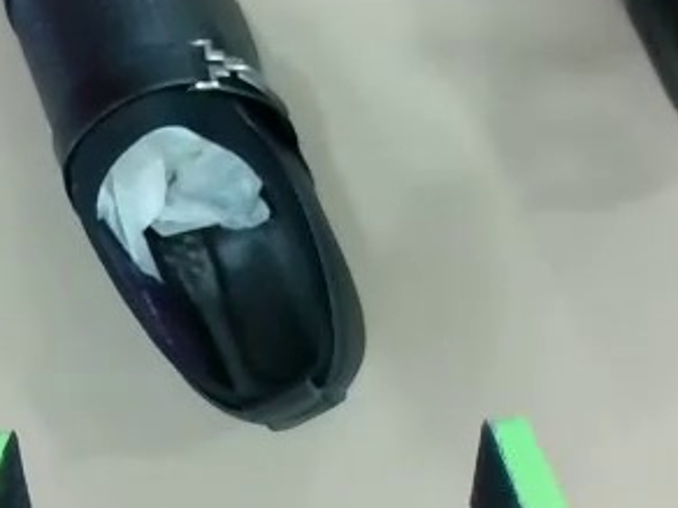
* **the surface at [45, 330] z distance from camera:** 366mm
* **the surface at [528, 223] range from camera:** 364mm
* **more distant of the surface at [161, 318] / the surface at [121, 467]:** the surface at [121, 467]
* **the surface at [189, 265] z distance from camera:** 322mm
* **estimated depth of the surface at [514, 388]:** 370mm
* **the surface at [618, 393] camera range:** 370mm
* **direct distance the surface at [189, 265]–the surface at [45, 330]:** 93mm
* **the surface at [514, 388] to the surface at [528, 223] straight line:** 73mm
